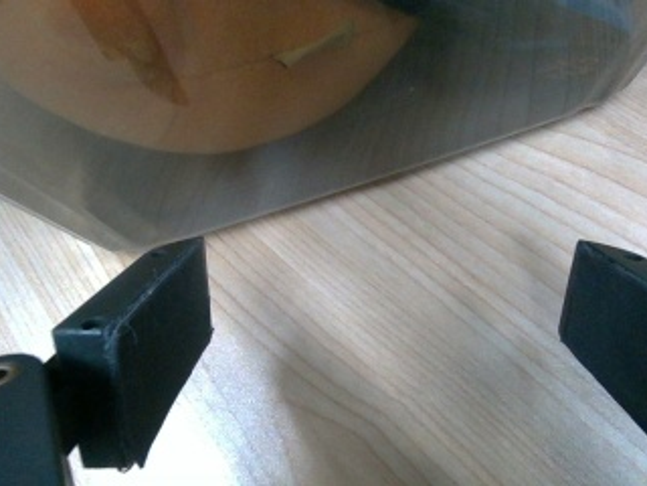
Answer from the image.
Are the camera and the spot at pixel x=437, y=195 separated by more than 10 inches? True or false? False.
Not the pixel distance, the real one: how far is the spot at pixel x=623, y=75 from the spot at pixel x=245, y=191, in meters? My estimate is 0.123 meters.
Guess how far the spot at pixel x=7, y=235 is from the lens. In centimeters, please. Around 15.9 centimeters.
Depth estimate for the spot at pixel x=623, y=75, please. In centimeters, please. Roughly 13.4 centimeters from the viewpoint.
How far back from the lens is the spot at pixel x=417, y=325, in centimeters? It's roughly 12.1 centimeters from the lens.
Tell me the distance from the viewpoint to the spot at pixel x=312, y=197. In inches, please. Maybe 5.5 inches.
